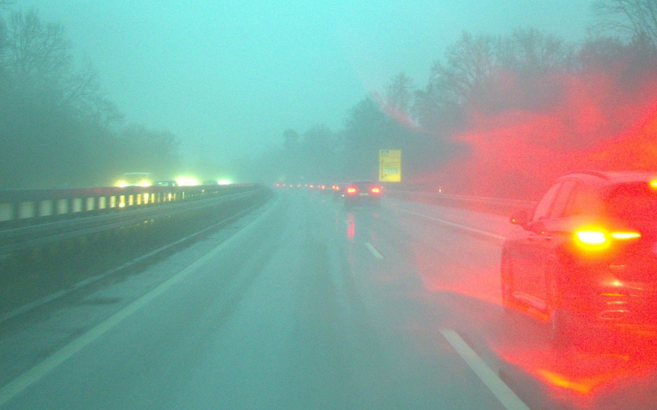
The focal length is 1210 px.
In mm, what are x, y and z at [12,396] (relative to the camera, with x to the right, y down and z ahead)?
(-2230, 1339, 8513)

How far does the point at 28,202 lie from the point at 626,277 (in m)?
10.9

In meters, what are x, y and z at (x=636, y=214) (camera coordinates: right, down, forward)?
(2.27, 0.07, 8.92)

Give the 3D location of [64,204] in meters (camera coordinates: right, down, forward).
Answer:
(-4.46, -0.02, 20.37)

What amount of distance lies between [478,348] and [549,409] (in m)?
3.22

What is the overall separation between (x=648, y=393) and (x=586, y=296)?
2.88 feet

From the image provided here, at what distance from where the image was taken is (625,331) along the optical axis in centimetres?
893

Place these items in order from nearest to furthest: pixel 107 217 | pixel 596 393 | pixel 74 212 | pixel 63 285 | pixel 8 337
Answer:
pixel 596 393, pixel 8 337, pixel 63 285, pixel 74 212, pixel 107 217

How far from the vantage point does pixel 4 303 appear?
43.6ft

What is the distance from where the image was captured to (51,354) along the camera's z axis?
10621 millimetres

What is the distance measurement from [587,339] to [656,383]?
58 cm

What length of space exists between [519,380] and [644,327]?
39.3 inches

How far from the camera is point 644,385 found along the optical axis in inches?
348

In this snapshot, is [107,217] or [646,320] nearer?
[646,320]

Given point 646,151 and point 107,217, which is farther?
point 107,217

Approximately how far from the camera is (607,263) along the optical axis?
9065 mm

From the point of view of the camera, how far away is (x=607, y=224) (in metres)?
9.21

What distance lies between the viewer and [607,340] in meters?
8.97

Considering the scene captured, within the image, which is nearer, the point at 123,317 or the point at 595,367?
the point at 595,367

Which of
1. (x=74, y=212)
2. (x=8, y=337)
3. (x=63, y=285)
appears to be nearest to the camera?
(x=8, y=337)

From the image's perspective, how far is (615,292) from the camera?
8.90 meters

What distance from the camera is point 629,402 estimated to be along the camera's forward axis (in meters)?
8.64

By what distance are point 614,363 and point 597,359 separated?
0.29 m
